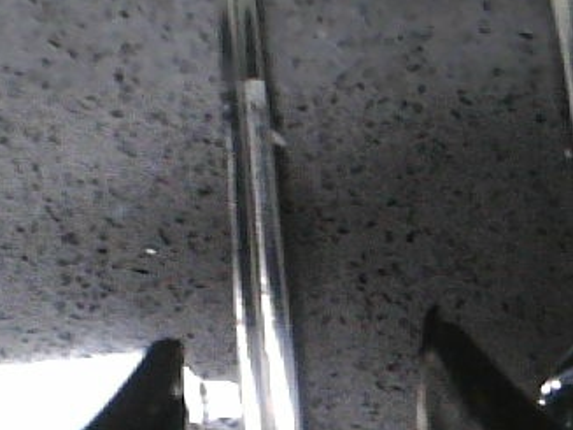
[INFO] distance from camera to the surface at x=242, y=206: 19 cm
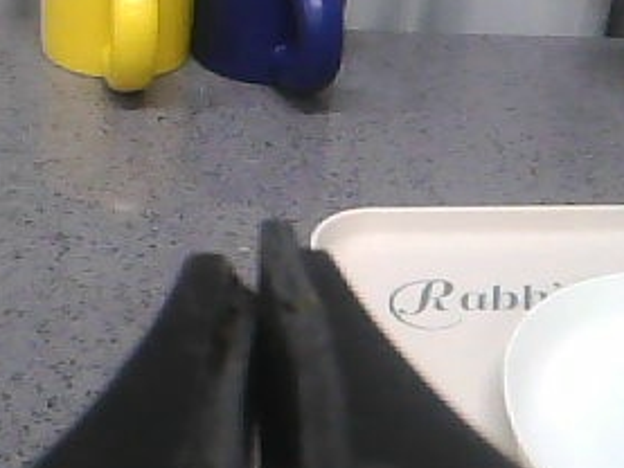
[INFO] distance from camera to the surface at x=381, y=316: 44 cm
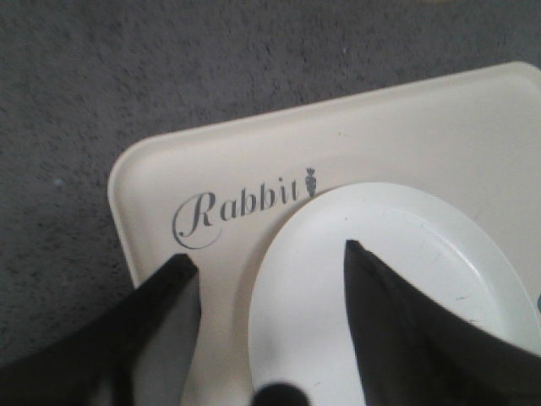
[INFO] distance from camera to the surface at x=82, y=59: 26 cm
